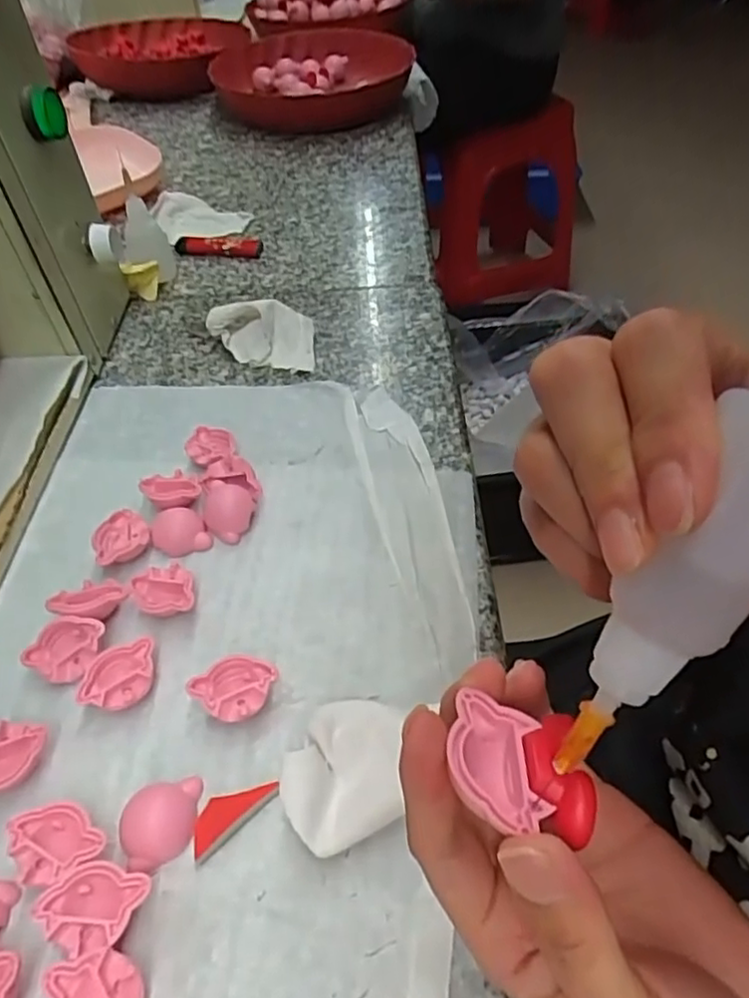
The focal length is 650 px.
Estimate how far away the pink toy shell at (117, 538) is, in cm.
34.0
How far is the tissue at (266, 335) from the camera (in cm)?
44.7
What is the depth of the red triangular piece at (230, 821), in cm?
25.3
